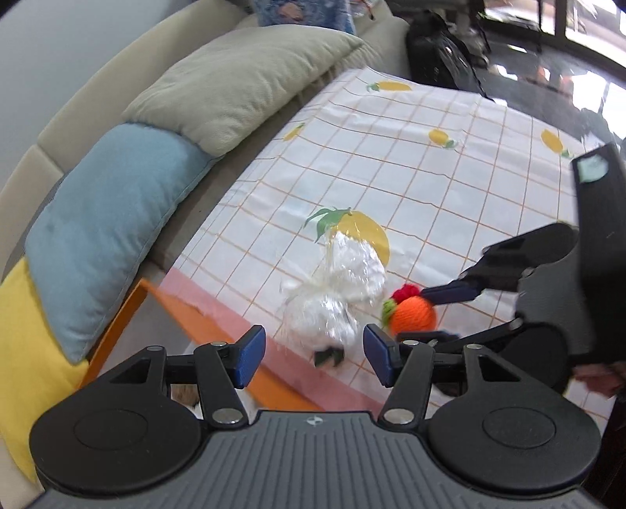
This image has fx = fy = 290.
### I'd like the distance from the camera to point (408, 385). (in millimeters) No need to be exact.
about 73 millimeters

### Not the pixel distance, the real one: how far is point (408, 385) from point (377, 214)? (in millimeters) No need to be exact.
about 273 millimeters

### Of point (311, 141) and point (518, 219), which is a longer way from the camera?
point (311, 141)

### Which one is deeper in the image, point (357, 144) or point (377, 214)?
point (357, 144)

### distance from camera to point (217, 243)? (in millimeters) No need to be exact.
about 375 millimeters

